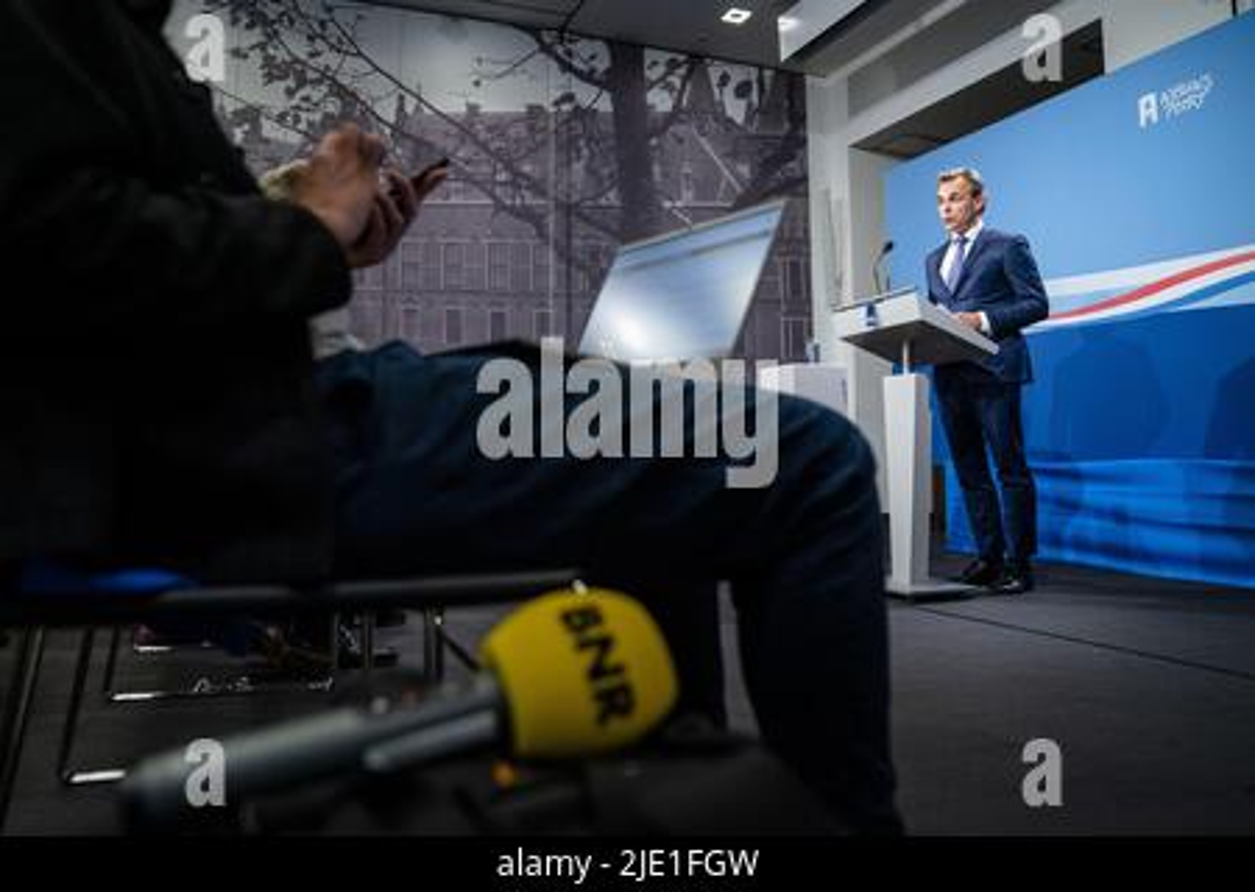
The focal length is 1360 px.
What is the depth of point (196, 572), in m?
1.901
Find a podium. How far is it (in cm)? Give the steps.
Position in the image: (910, 419)
Edges: (904, 291), (916, 597)
Size in the image = √((916 − 904)² + (597 − 291)²) = 306 px
Actual size ≈ 112.2 cm
Depth = focal length × actual size ÷ size in the image = 1360 × 112.2 ÷ 306 = 498.7 cm
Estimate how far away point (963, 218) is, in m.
5.515
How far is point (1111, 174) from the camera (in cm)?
615.9
